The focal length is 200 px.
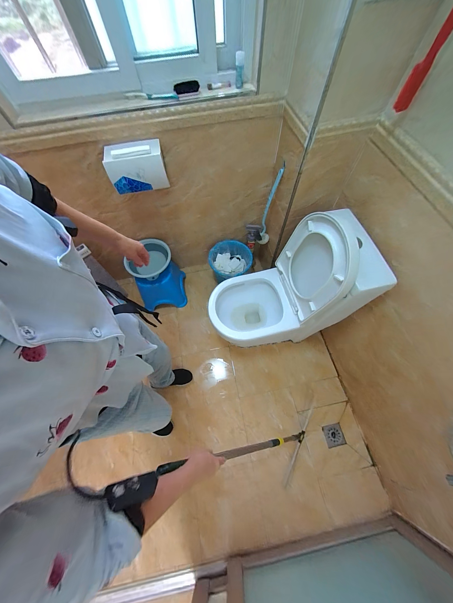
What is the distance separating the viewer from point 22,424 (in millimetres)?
172

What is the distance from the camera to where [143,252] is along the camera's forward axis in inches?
22.98

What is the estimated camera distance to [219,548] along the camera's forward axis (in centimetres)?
91.6

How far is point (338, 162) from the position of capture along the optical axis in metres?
0.784

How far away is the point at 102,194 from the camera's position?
0.925 meters

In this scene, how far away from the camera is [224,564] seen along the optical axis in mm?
891

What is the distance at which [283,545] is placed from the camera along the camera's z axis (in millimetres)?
909

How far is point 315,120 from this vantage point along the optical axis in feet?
2.062

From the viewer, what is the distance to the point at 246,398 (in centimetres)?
117.6

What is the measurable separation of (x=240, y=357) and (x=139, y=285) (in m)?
0.767

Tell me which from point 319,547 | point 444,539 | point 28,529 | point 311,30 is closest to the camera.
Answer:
point 28,529

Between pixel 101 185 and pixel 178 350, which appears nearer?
pixel 101 185

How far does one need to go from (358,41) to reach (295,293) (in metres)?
0.806

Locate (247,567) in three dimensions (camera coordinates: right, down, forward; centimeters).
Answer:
(8.7, 113.0, 86.3)

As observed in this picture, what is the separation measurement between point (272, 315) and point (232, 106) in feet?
3.091

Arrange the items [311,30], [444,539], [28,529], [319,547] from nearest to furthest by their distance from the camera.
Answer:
[28,529]
[311,30]
[444,539]
[319,547]

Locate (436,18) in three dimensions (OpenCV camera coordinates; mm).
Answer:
(497, -673, 482)

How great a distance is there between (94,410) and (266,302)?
0.925m

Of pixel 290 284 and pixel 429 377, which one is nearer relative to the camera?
pixel 429 377

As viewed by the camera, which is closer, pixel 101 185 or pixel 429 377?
pixel 429 377

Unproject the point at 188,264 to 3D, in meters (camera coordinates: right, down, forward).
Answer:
(-0.280, -0.277, 1.506)

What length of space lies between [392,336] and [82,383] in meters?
0.983

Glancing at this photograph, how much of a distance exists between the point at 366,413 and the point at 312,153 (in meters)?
1.214
